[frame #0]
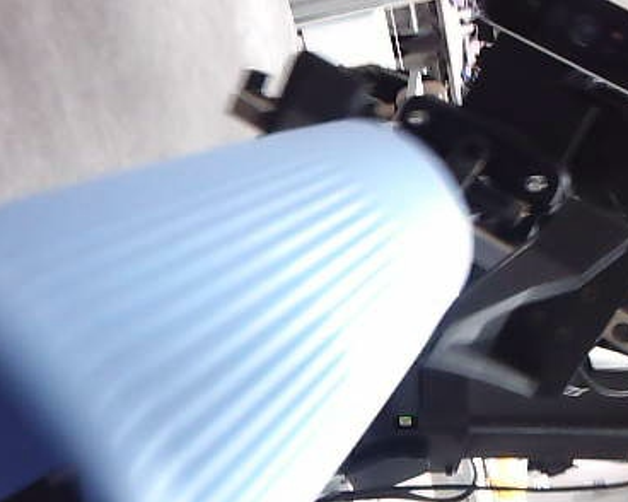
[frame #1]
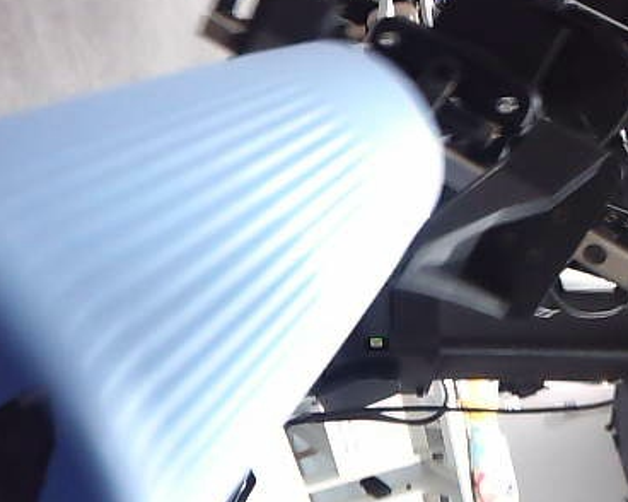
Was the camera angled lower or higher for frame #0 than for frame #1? higher
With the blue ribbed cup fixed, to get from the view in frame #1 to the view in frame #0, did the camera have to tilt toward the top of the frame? yes
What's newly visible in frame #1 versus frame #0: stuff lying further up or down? down
